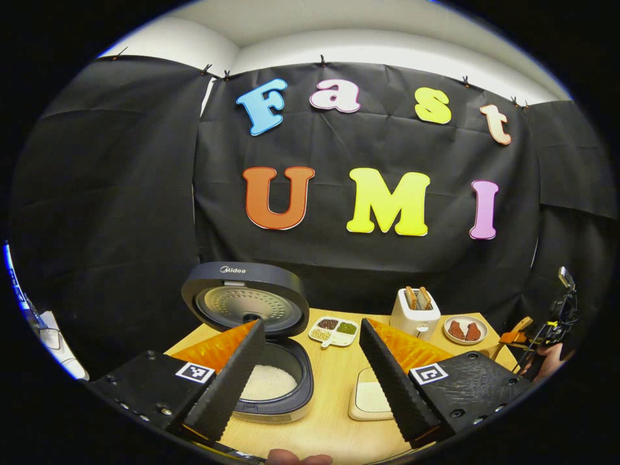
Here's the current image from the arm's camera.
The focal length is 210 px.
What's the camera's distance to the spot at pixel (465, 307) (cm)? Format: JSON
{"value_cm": 76.8}

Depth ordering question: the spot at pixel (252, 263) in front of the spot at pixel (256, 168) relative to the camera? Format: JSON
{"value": true}

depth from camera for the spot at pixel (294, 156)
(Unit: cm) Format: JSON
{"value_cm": 82.4}

